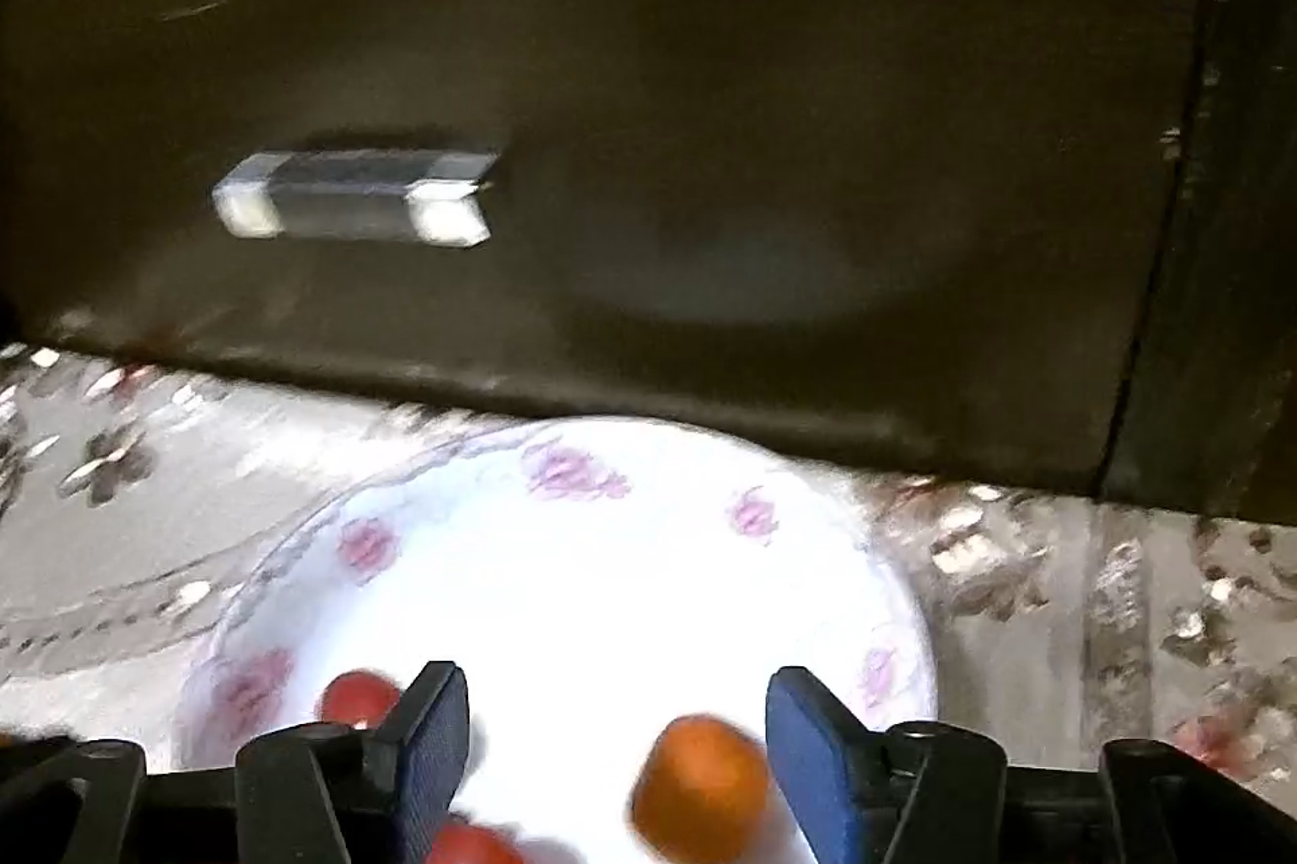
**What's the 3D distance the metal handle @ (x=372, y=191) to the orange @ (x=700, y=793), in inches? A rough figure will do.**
7 inches.

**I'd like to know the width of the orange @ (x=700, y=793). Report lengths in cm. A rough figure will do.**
3 centimeters.

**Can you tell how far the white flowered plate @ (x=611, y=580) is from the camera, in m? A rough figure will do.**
0.27 meters.

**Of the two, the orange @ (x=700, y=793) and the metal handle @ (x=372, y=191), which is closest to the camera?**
The orange.

